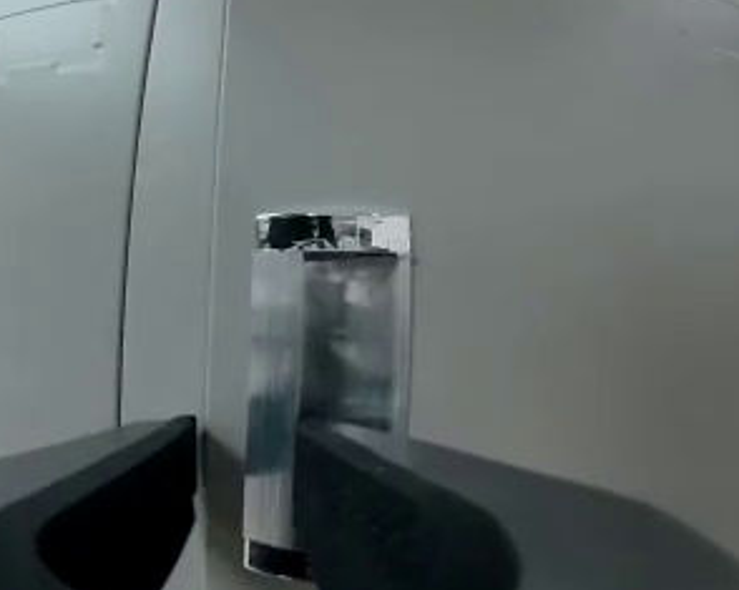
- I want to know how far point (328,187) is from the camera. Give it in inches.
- 4.1 inches
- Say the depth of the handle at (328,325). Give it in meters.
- 0.111 meters
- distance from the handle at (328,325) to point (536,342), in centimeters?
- 5.9 centimeters
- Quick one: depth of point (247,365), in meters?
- 0.103 meters
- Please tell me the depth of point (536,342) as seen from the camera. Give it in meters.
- 0.109 meters
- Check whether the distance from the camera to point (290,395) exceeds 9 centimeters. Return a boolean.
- true
